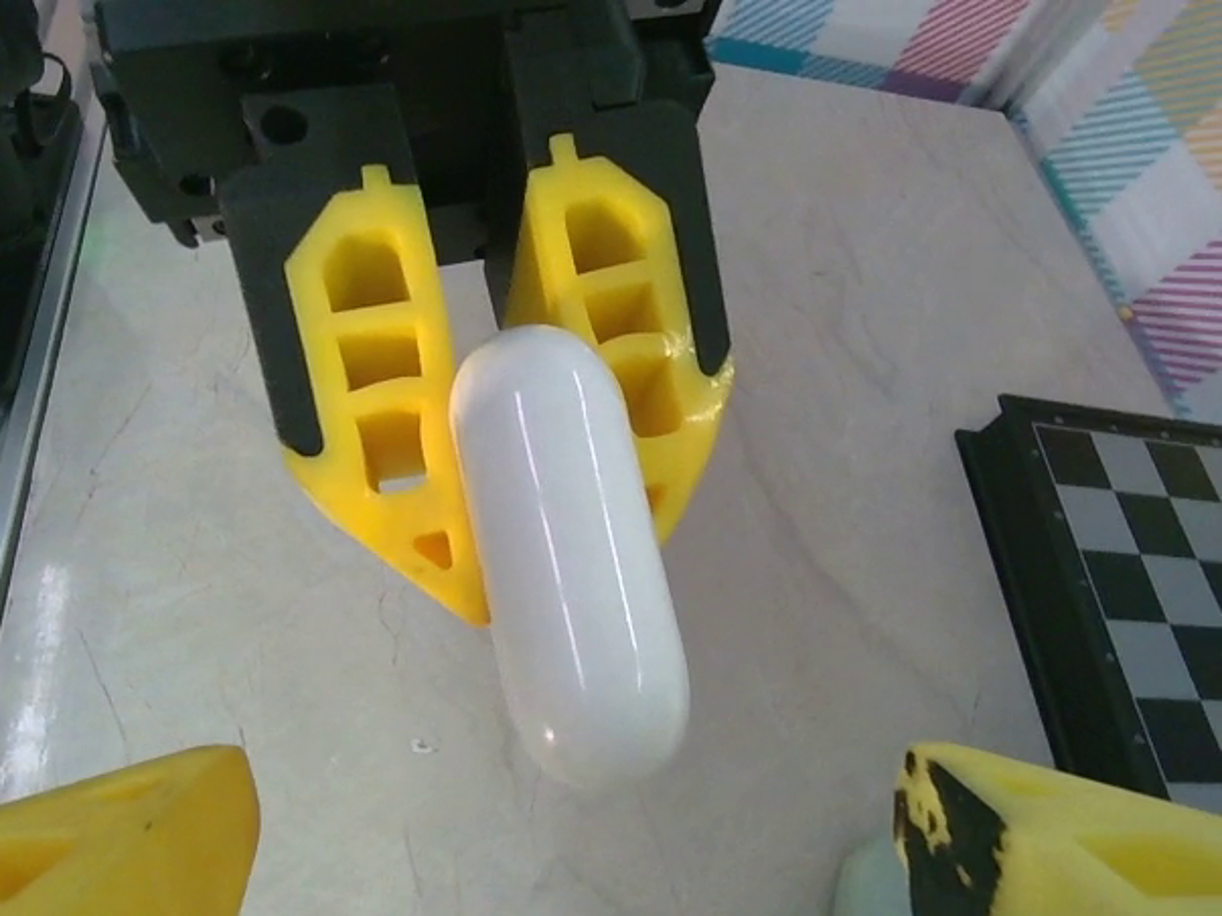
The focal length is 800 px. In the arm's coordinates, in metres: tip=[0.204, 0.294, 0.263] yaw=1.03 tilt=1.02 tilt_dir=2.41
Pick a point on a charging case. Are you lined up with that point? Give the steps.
Charging case: at (570, 578)
Where the gripper would land if it went straight down: (576, 789)
Gap right in the picture ≈ -0.005 m
Gap up in the picture ≈ 0.020 m
Picture right, in the arm's axes = (cos(yaw), sin(yaw)) = (cos(1.03), sin(1.03)) = (0.515, 0.857)
Picture up, in the arm's axes = (-sin(yaw), cos(yaw)) = (-0.857, 0.515)
Move = gap right * picture right + gap up * picture up = -0.005 * (0.515, 0.857) + 0.020 * (-0.857, 0.515) = (-0.020, 0.006) m
New position = tip + move = (0.204, 0.294) + (-0.020, 0.006) = (0.184, 0.300) m
Distance to move = sqrt((-0.020)^2 + 0.006^2) = 0.021 m
Lined up (within 0.02 m)? 0.021 >= 0.02, so no
